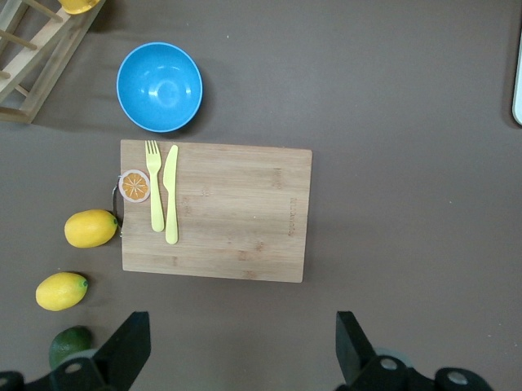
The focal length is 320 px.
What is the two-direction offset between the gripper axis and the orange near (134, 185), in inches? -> Move the gripper 8.4 in to the left and 2.1 in up.
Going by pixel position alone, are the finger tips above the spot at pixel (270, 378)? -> Yes.
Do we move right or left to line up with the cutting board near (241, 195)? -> Left!
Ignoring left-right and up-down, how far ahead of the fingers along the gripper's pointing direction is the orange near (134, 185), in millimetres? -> Looks like 388 mm.
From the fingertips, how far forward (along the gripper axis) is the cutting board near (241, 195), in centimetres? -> Approx. 38.7 cm.
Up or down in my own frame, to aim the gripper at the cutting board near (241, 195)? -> It's up in the gripper's frame.
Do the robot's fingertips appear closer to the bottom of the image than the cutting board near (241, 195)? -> Yes.
